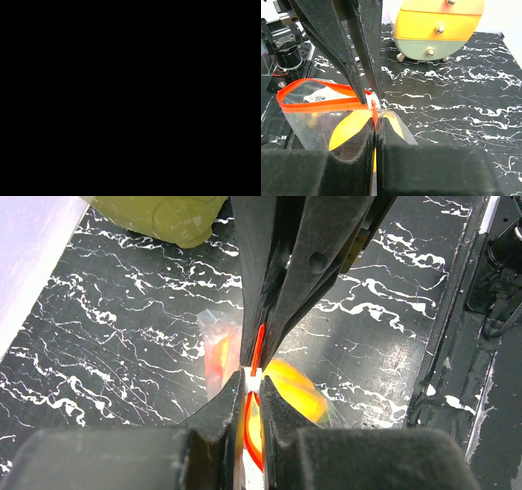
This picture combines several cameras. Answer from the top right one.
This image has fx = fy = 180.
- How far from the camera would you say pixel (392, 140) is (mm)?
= 90
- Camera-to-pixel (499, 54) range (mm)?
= 673
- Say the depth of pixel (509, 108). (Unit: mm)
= 518
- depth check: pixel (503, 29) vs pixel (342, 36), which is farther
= pixel (503, 29)
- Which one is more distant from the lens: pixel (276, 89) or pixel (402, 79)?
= pixel (402, 79)
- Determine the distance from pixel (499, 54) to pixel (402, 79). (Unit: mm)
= 418
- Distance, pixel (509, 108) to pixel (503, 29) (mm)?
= 434
